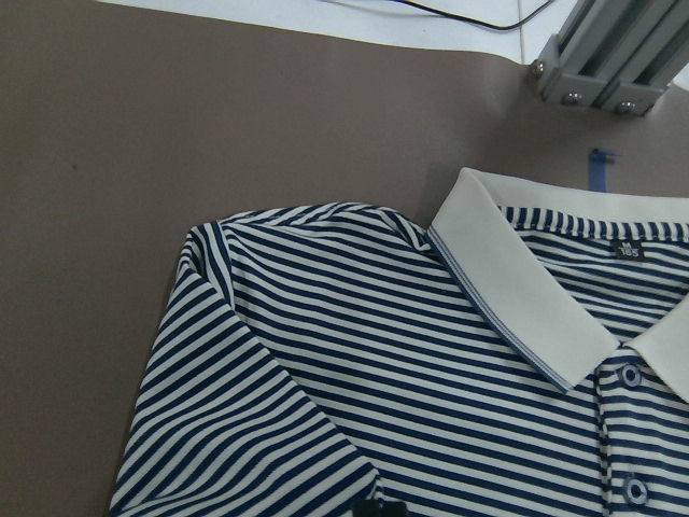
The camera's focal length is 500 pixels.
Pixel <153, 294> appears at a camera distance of 23 cm.
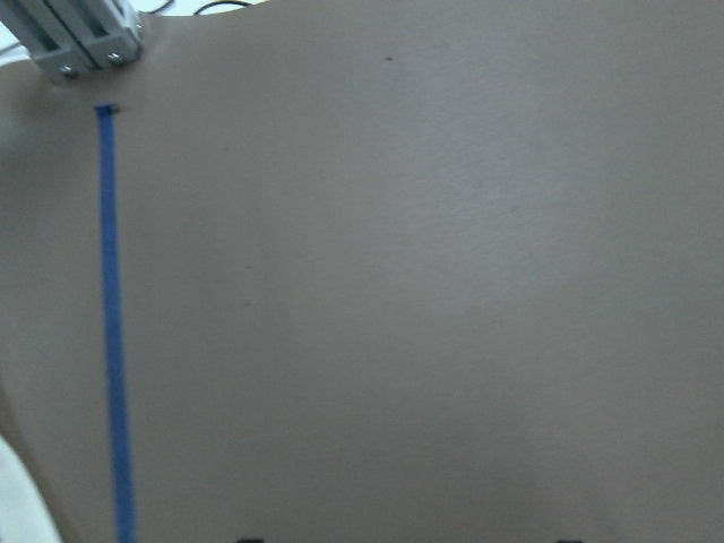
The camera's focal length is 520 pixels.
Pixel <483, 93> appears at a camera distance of 31 cm.
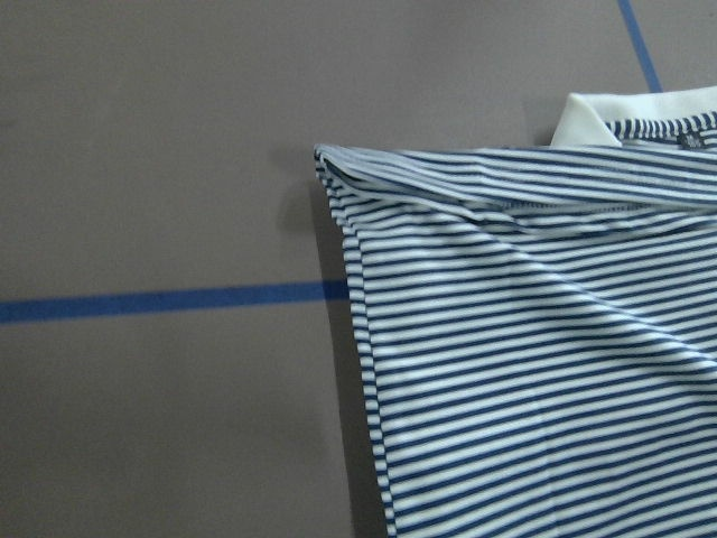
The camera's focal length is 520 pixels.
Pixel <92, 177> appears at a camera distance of 24 cm.
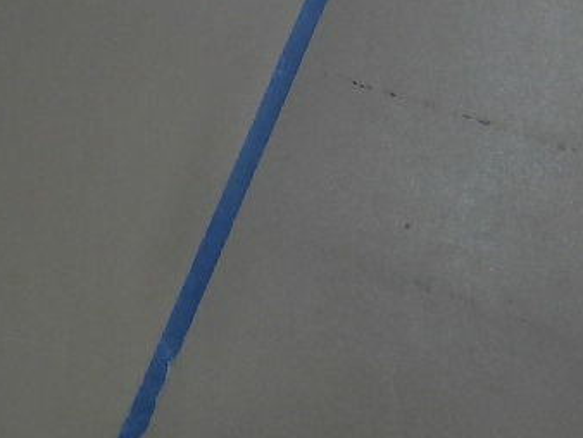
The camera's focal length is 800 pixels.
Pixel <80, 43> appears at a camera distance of 38 cm.
